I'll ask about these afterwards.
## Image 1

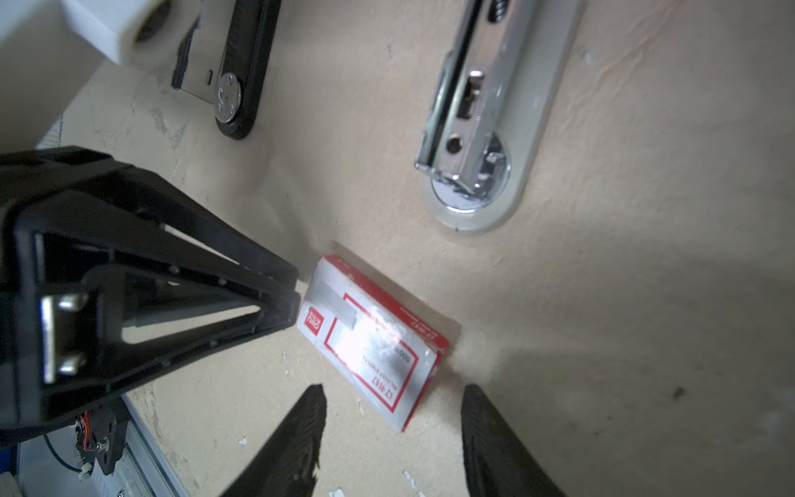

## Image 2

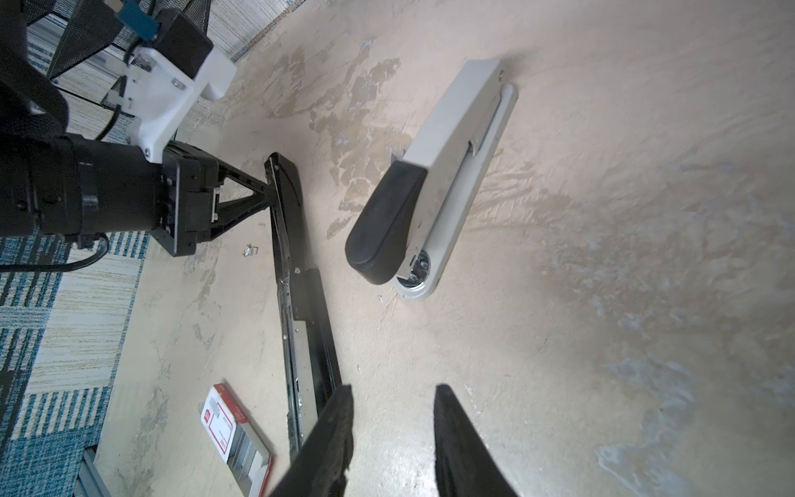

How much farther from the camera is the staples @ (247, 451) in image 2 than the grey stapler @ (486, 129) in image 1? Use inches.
7.0 inches
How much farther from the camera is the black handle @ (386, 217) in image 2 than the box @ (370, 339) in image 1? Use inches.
1.2 inches
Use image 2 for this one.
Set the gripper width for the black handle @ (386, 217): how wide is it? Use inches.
1.1 inches
